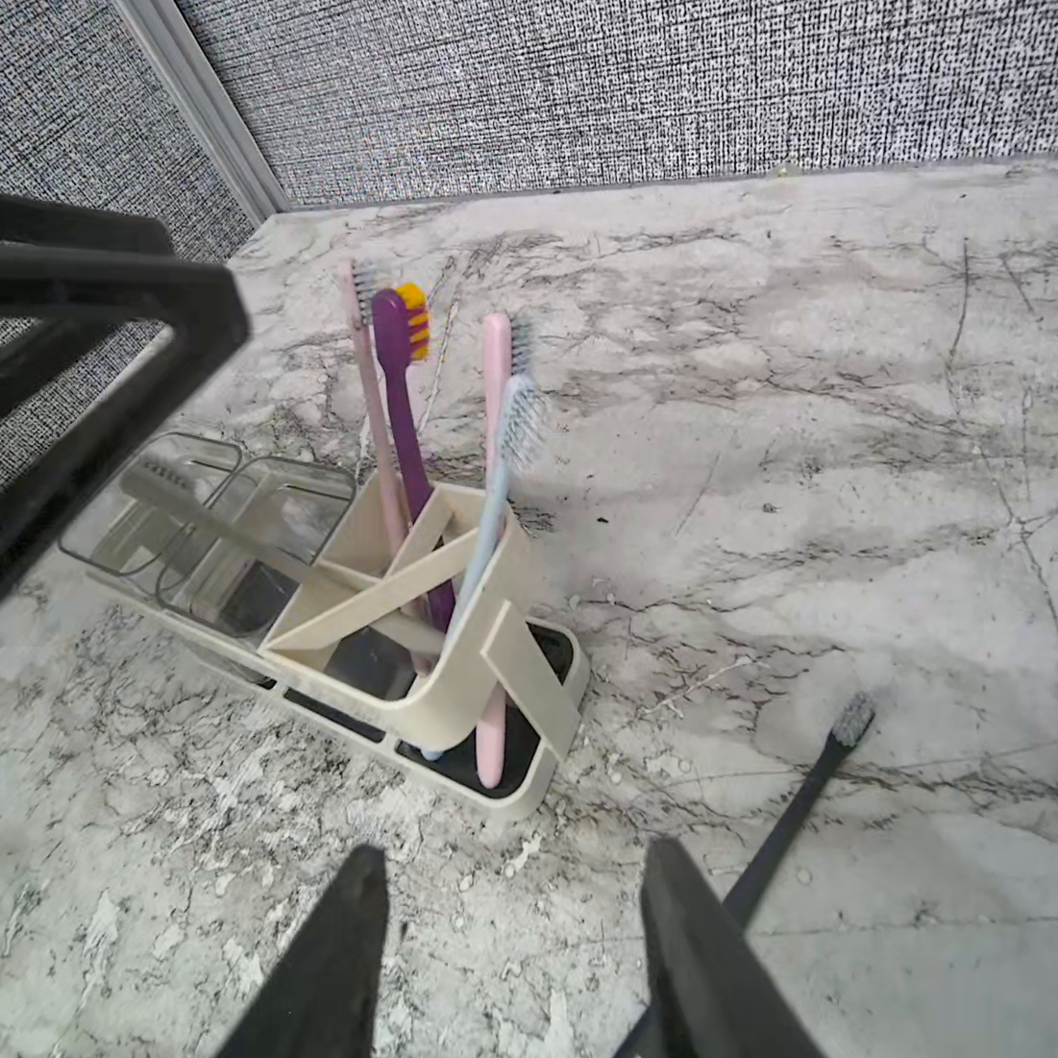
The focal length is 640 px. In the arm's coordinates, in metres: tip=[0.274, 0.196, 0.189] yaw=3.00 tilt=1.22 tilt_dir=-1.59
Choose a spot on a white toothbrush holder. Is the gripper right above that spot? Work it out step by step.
White toothbrush holder: at (458, 690)
Spot straight below the gripper: (688, 1029)
Offset right in the picture ≈ -0.046 m
Offset up in the picture ≈ 0.073 m
Picture right, in the arm's axes = (cos(yaw), sin(yaw)) = (cos(3.00), sin(3.00)) = (-0.990, 0.141)
Picture up, in the arm's axes = (-sin(yaw), cos(yaw)) = (-0.141, -0.990)
Move = offset right · picture right + offset up · picture up = -0.046 · (-0.990, 0.141) + 0.073 · (-0.141, -0.990) = (0.035, -0.079) m
Target = tip + move = (0.274, 0.196) + (0.035, -0.079) = (0.309, 0.117) m
Length of the move = √(0.035² + (-0.079)²) = 0.086 m
Lined up (within 0.02 m)? 0.086 ≥ 0.02, so no
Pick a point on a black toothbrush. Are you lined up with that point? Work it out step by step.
Black toothbrush: at (804, 794)
Spot straight below the gripper: (688, 1029)
Offset right in the picture ≈ 0.056 m
Offset up in the picture ≈ 0.068 m
Picture right, in the arm's axes = (cos(yaw), sin(yaw)) = (cos(3.00), sin(3.00)) = (-0.990, 0.141)
Picture up, in the arm's axes = (-sin(yaw), cos(yaw)) = (-0.141, -0.990)
Move = offset right · picture right + offset up · picture up = 0.056 · (-0.990, 0.141) + 0.068 · (-0.141, -0.990) = (-0.065, -0.059) m
Target = tip + move = (0.274, 0.196) + (-0.065, -0.059) = (0.209, 0.137) m
Length of the move = √((-0.065)² + (-0.059)²) = 0.088 m
Lined up (within 0.02 m)? 0.088 ≥ 0.02, so no
